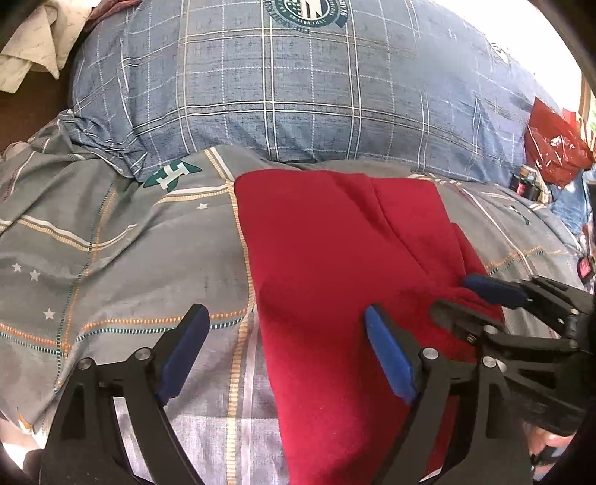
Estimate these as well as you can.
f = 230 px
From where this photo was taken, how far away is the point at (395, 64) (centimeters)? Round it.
About 30 centimeters
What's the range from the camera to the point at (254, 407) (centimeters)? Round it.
About 13 centimeters
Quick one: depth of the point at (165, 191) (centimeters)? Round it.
About 34 centimeters
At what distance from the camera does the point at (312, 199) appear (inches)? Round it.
About 7 inches
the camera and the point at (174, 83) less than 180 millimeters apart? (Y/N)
N
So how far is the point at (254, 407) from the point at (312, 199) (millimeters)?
About 155 millimeters
